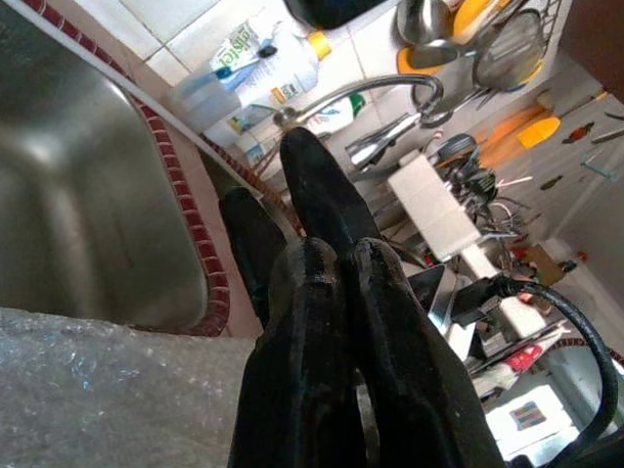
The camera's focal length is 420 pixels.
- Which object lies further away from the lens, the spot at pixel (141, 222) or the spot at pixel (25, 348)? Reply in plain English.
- That's the spot at pixel (141, 222).
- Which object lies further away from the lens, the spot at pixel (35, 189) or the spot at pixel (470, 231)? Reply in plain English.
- That's the spot at pixel (470, 231).
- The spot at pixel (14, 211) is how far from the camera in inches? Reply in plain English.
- The spot at pixel (14, 211) sits about 16.5 inches away.
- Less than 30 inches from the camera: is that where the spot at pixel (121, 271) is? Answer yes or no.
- yes
